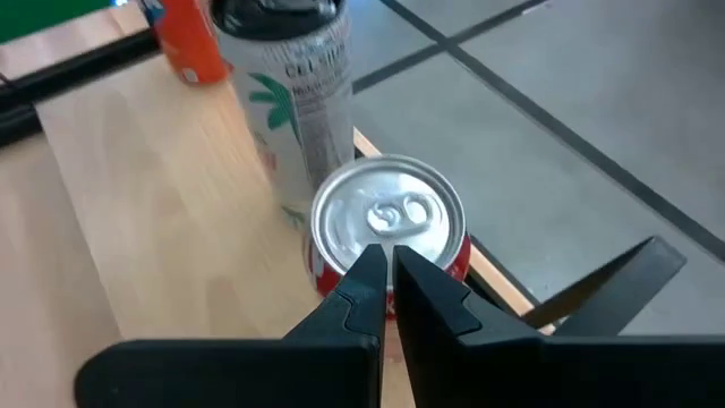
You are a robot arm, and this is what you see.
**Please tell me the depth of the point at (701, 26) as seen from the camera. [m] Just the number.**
1.74

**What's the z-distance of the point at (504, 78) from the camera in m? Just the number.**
1.60

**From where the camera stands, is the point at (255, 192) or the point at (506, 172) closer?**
point at (255, 192)

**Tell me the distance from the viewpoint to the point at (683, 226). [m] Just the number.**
1.20

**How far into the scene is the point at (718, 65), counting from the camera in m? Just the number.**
1.59

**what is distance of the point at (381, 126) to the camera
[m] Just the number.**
1.48

